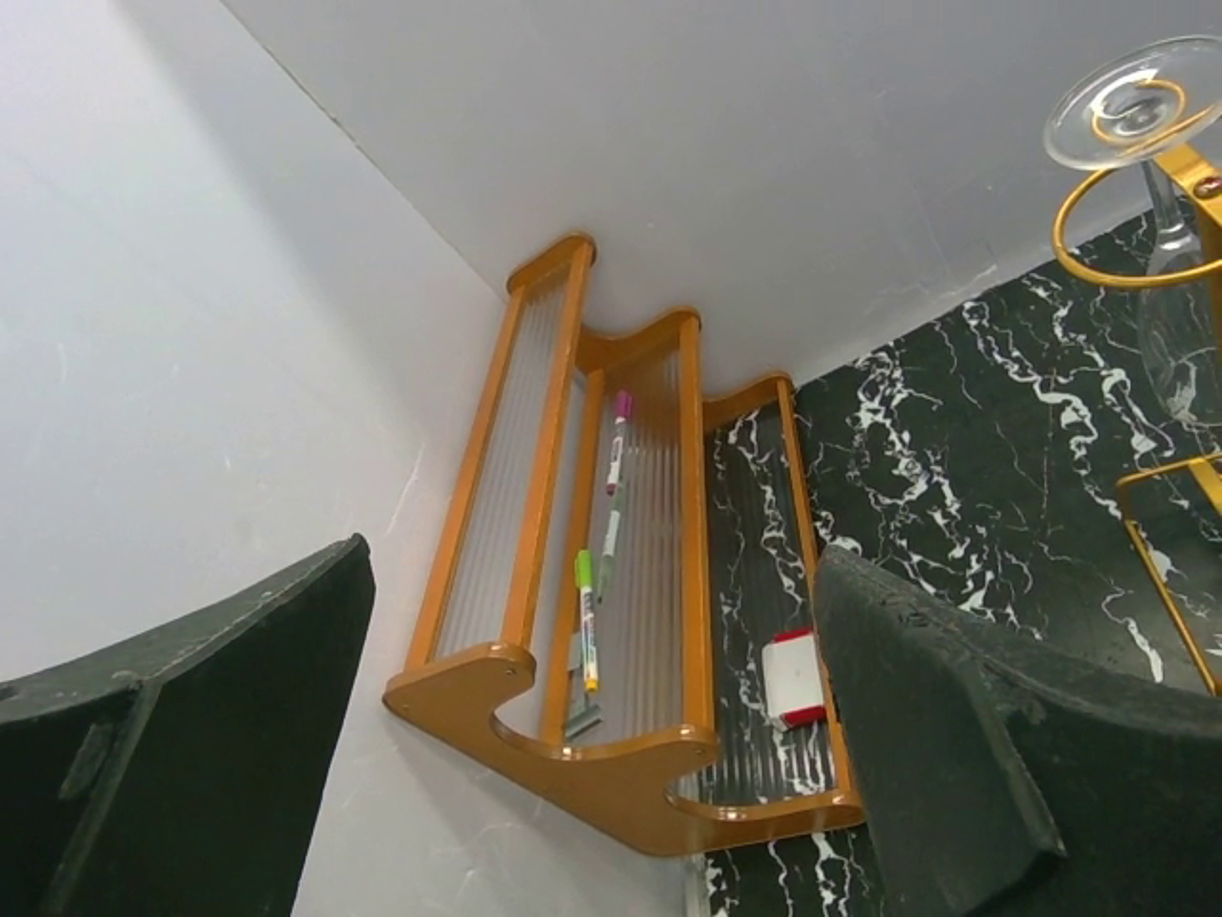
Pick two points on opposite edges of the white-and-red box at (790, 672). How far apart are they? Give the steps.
Physical size ≈ 7.9 cm
Edge pixels: (784, 633), (798, 725)
Apparent size = √((798 − 784)² + (725 − 633)²) = 93 px
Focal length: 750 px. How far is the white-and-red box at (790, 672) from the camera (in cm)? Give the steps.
Depth = focal length × physical size / apparent size = 750 × 7.9 / 93 = 63.7 cm
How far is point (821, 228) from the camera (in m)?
0.758
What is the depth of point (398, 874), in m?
0.417
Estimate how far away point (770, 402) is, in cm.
86.9
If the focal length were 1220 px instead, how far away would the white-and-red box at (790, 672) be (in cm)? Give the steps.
Depth = focal length × physical size / apparent size = 1220 × 7.9 / 93 = 103.6 cm
